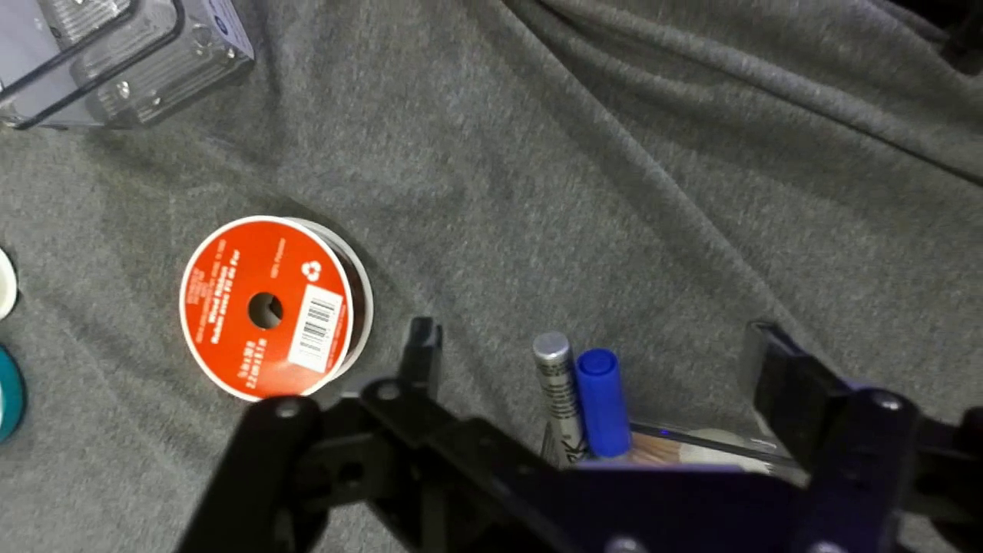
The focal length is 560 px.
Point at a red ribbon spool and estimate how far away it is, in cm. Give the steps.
Location: (239, 307)
Edges: (181, 318), (373, 294)
Size in pixels = sqrt((373 - 181)^2 + (318 - 294)^2) = 193 px
Physical size: about 10.6 cm
Depth = focal length * physical size / size in pixels = 560 * 10.6 / 193 = 30.8 cm
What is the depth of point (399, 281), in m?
0.319
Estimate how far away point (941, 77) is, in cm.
25.2
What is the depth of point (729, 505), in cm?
8.8
